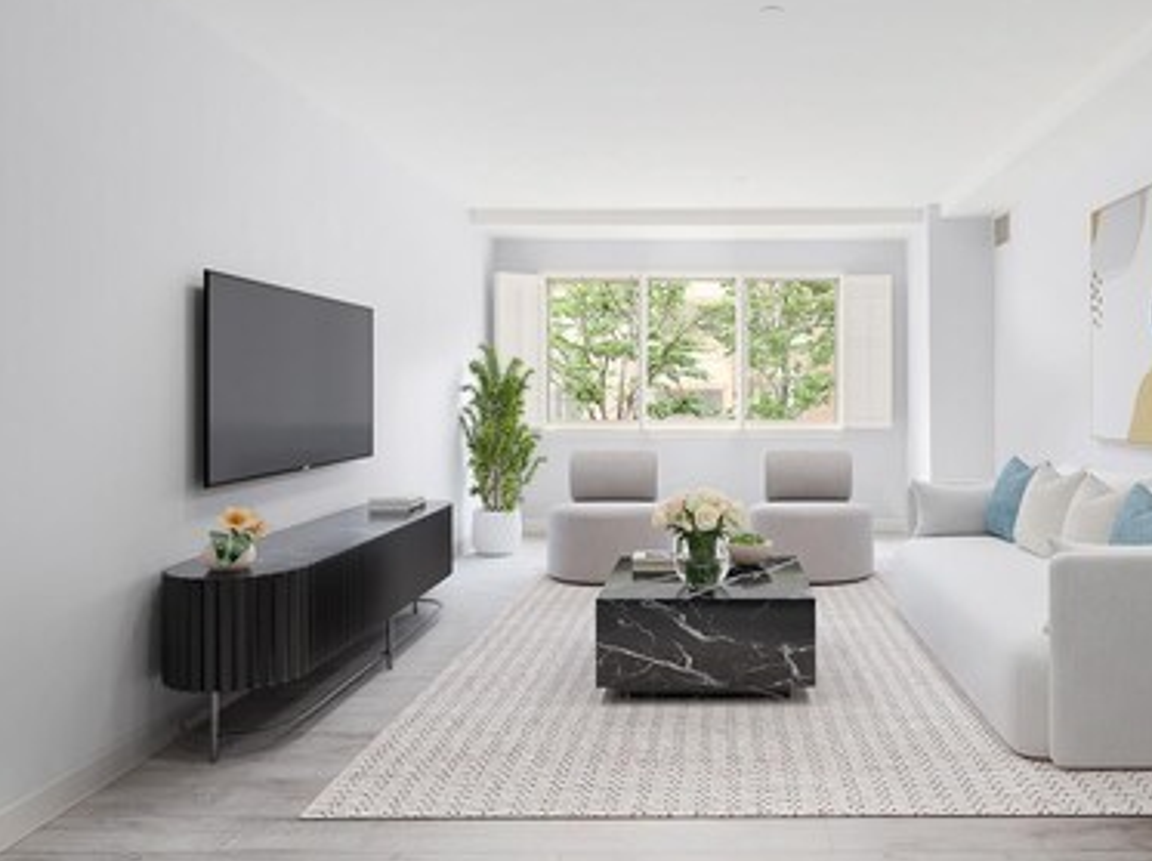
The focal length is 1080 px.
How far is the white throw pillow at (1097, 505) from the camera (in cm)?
444.9
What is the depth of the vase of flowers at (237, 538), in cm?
353.1
